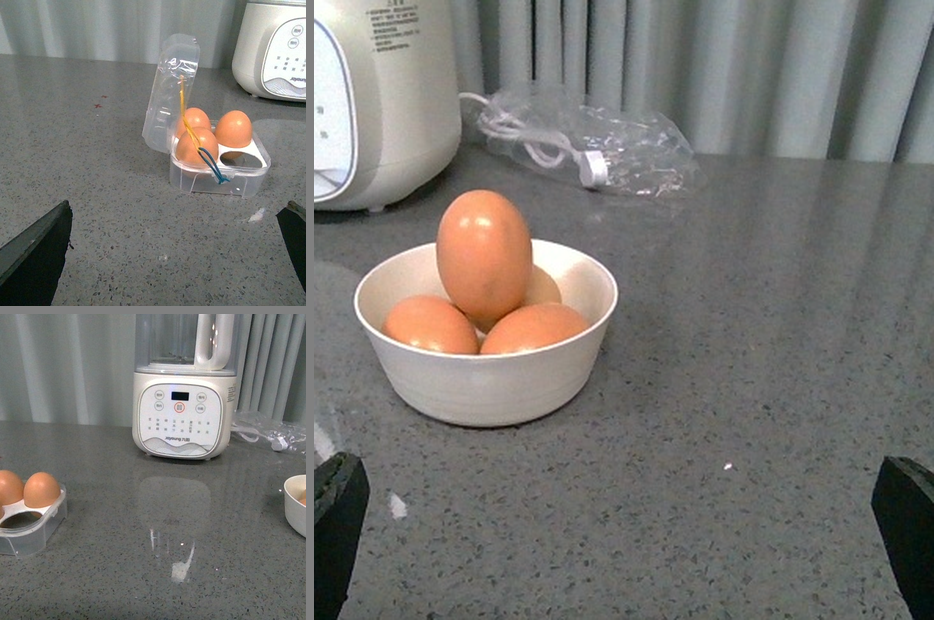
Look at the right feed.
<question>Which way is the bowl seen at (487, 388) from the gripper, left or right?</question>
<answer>left</answer>
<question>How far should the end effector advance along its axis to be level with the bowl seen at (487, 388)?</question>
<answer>about 13.0 cm</answer>
